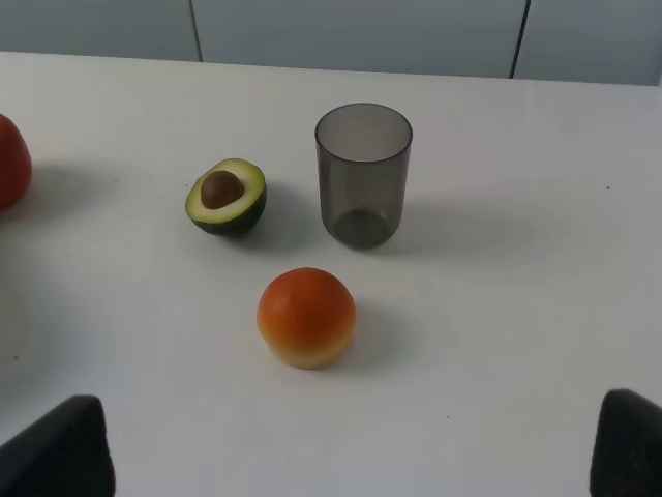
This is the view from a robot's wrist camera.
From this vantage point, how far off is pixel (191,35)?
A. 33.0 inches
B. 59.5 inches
A. 33.0 inches
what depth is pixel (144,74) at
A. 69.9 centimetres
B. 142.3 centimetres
A. 69.9 centimetres
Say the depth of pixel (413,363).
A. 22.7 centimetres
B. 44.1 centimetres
B. 44.1 centimetres
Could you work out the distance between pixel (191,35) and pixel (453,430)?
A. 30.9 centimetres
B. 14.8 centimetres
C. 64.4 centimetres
C. 64.4 centimetres
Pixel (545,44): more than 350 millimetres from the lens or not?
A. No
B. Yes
B. Yes
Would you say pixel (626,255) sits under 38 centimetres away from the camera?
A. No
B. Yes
A. No
